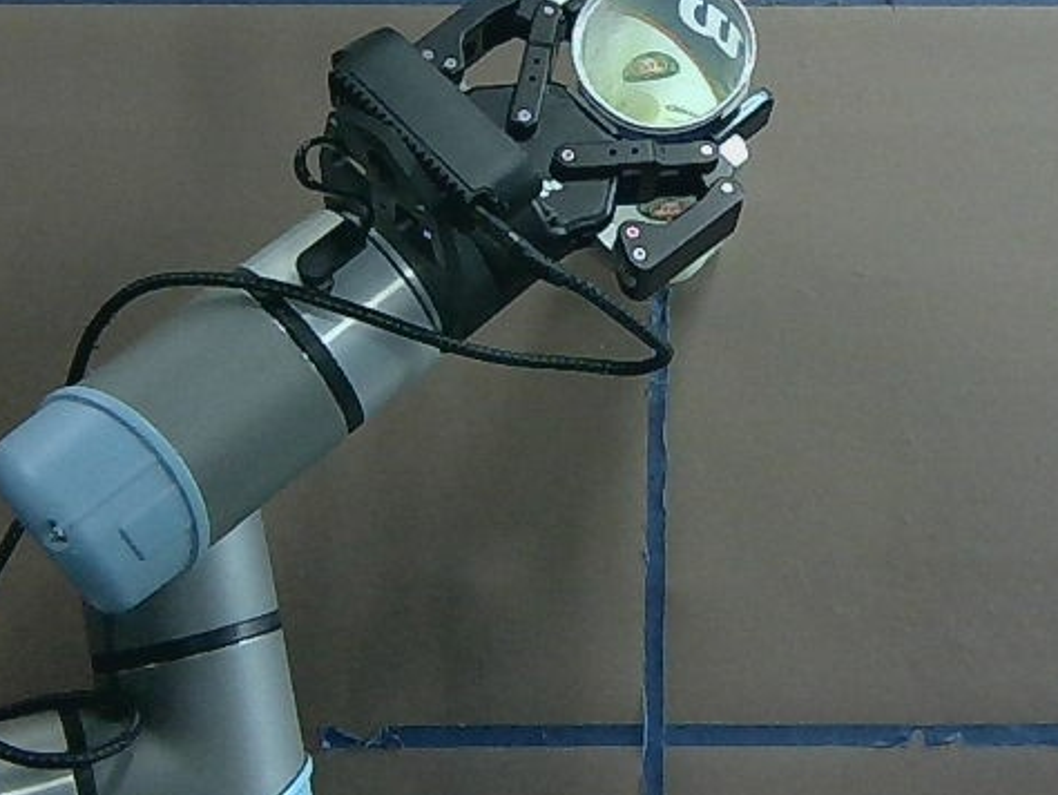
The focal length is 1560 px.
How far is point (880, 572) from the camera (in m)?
0.79
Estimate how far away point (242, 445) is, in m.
0.54
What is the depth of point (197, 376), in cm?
54.1
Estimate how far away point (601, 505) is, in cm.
79.4
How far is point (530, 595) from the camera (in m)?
0.78
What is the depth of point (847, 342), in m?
0.82
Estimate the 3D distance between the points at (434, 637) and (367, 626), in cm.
3.4
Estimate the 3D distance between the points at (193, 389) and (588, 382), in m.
0.30
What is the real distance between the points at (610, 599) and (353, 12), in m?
0.36
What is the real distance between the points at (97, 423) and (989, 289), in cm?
47.5
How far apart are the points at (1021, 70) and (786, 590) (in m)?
0.32
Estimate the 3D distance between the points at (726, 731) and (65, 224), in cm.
44.2
